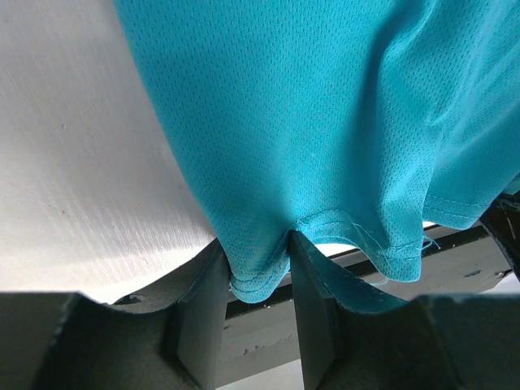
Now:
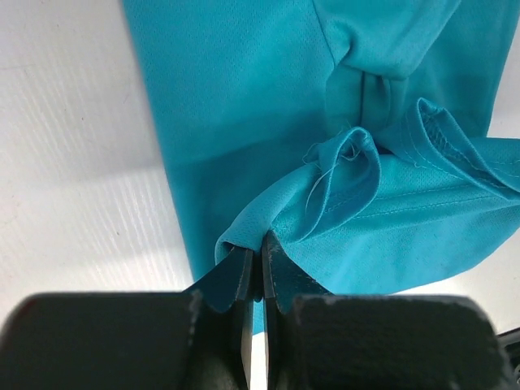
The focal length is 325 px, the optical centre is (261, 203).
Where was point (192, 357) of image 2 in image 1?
on the gripper
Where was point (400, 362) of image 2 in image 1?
on the gripper
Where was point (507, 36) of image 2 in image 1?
out of view
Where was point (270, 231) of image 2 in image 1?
moved
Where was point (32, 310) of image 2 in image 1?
on the gripper
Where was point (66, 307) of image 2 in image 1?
on the gripper
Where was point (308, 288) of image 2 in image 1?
on the gripper
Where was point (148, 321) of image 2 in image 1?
on the gripper
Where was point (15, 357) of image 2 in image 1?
on the gripper
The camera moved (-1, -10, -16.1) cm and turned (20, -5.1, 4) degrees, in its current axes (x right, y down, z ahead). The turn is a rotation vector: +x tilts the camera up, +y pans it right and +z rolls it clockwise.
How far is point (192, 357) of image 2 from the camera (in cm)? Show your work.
In image 1: it moves with the camera, so can't triangulate
Estimated depth ≈ 3.5 cm
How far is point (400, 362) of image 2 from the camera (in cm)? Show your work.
In image 1: it moves with the camera, so can't triangulate
Estimated depth ≈ 3.1 cm
